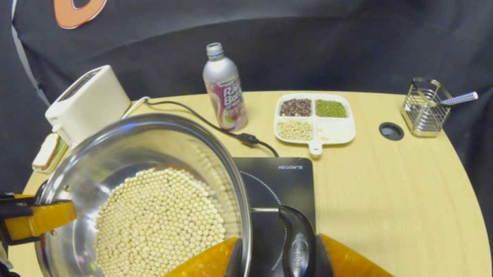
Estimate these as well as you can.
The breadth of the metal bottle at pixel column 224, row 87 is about 63 millimetres.
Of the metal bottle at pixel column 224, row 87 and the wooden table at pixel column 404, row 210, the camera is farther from the metal bottle.
